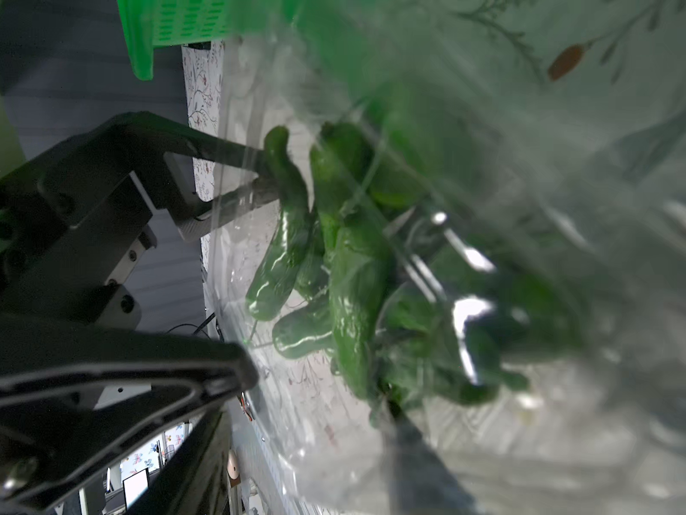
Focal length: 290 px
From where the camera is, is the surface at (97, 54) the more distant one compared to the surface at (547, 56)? yes
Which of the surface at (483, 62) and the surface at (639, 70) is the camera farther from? the surface at (483, 62)
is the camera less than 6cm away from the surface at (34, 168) no
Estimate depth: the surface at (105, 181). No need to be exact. approx. 12cm
